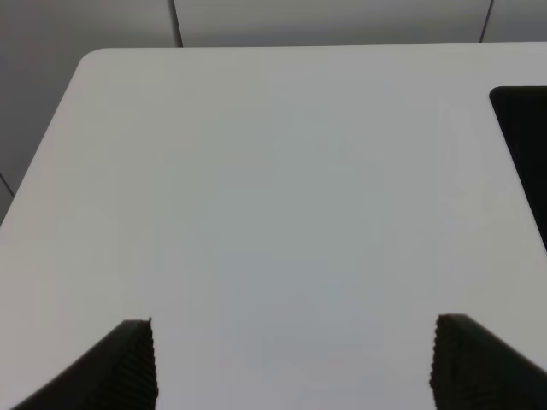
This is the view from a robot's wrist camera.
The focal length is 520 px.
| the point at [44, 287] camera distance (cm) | 36.1 |
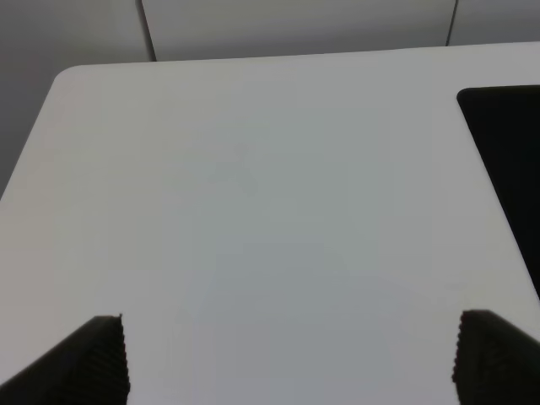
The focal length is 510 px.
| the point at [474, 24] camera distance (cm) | 61.1 |
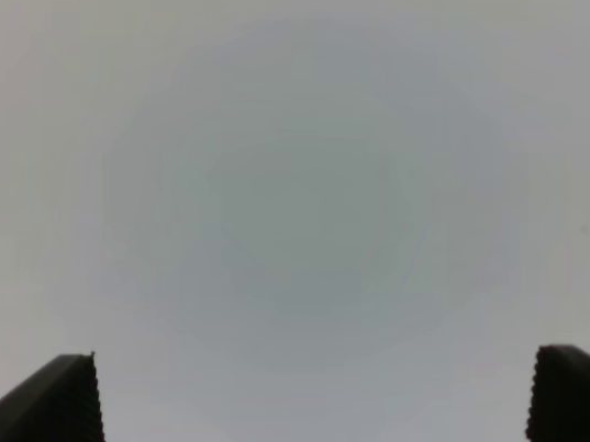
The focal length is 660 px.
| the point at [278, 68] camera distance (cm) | 30.0 |
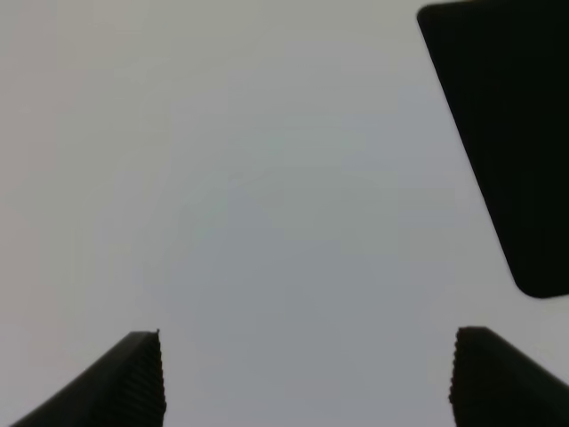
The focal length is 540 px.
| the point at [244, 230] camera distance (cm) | 36.1 |
